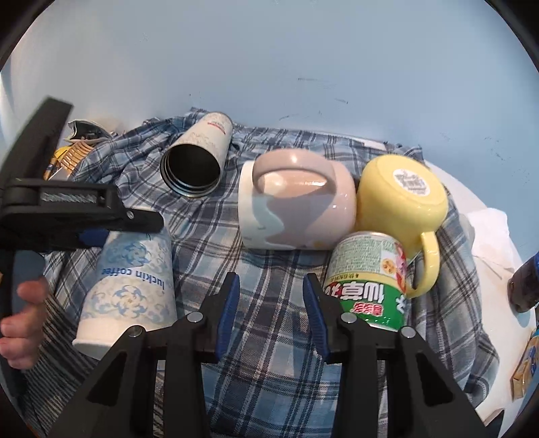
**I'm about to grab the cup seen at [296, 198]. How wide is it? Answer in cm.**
roughly 8.8 centimeters

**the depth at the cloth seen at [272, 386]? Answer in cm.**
12.0 centimeters.

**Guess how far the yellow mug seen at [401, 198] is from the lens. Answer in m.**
About 0.122 meters.

